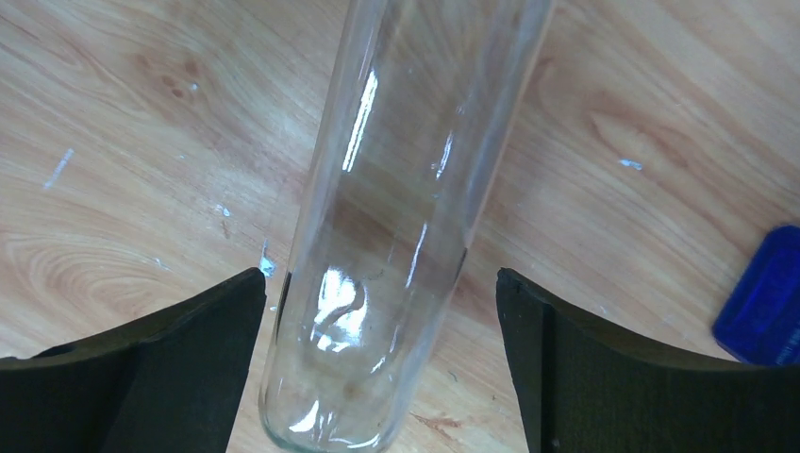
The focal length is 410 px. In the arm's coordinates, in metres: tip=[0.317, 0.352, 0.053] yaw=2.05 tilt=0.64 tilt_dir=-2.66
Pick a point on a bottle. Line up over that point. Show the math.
Bottle: pixel (434, 58)
Spot straight below the gripper: (383, 254)
Gap right in the image ≈ 0.021 m
Gap up in the image ≈ 0.079 m
Image right, in the arm's axes = (cos(yaw), sin(yaw)) = (cos(2.05), sin(2.05)) = (-0.461, 0.887)
Image up, in the arm's axes = (-sin(yaw), cos(yaw)) = (-0.887, -0.461)
Move = gap right * image right + gap up * image up = 0.021 * (-0.461, 0.887) + 0.079 * (-0.887, -0.461) = (-0.080, -0.018) m
Goal = tip + move = (0.317, 0.352) + (-0.080, -0.018) = (0.237, 0.334) m
Distance to move = sqrt((-0.080)^2 + (-0.018)^2) = 0.082 m
Lined up before the move (within 0.02 m)? 0.082 >= 0.02, so no
